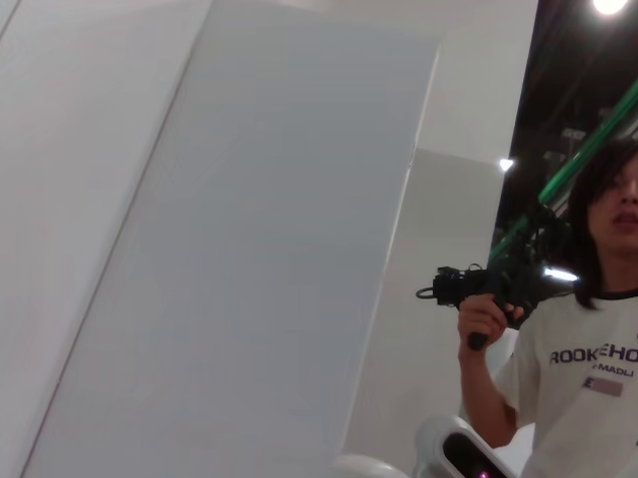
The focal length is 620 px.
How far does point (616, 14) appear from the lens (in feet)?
11.485

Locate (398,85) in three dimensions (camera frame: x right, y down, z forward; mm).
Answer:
(127, -246, 993)

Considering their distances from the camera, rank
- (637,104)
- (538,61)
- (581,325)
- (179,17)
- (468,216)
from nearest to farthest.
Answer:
(179,17) < (581,325) < (468,216) < (637,104) < (538,61)

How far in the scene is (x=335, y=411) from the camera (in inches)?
31.92

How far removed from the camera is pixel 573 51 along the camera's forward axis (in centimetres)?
384.4

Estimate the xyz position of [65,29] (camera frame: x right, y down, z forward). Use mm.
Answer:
(-272, -225, 668)

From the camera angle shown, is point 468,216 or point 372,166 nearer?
point 372,166

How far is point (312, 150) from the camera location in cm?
94.6

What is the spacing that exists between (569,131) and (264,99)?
395.8 cm

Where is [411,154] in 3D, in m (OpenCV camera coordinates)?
(0.143, -0.130, 0.954)

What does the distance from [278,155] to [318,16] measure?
27.2cm

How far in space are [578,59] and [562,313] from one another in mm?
3203

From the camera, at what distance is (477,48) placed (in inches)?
84.87

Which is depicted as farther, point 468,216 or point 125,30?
point 468,216

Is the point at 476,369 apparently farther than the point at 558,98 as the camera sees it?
No

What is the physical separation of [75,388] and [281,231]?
0.345m

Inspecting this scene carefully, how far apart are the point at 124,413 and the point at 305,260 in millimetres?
313

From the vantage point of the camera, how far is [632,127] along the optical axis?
9.689 feet

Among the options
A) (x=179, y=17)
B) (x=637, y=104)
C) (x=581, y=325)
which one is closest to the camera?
(x=179, y=17)

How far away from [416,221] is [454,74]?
0.554 meters

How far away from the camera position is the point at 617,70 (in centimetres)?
381.9

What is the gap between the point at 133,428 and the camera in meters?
0.799

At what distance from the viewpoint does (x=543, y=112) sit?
439.1cm
